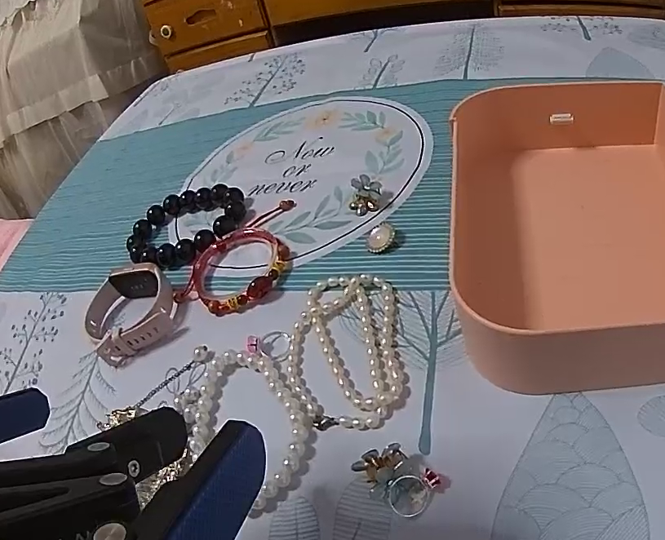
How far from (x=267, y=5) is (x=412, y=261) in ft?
3.170

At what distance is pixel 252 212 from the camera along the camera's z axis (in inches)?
13.61

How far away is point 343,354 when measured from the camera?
0.782 ft

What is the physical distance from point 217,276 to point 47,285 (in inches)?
7.74

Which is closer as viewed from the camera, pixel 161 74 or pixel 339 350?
pixel 339 350

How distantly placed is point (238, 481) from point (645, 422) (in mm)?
157

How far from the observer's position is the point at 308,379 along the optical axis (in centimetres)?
23.5

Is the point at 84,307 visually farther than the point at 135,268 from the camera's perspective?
Yes

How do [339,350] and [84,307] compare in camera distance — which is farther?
[84,307]

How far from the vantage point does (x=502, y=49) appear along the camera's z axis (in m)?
0.424

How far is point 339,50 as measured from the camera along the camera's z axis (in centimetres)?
52.0

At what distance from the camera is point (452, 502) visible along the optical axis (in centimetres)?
17.3

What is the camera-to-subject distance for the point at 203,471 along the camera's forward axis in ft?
0.306

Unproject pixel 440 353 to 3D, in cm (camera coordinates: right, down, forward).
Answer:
(4.8, 3.8, 22.0)

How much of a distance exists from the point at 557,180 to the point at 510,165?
0.107 ft

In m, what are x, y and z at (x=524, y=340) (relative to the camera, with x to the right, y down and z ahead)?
(0.066, 0.025, 0.164)

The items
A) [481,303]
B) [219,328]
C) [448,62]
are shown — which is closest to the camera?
[481,303]

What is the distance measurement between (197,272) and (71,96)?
4.104 ft

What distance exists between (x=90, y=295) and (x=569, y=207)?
33.4 cm

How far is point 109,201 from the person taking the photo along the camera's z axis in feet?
1.446

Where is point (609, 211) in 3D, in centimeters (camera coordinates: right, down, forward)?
(15.0, -3.4, 24.3)

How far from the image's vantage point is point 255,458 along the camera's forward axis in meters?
0.111

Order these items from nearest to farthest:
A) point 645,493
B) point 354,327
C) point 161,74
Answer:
point 645,493
point 354,327
point 161,74
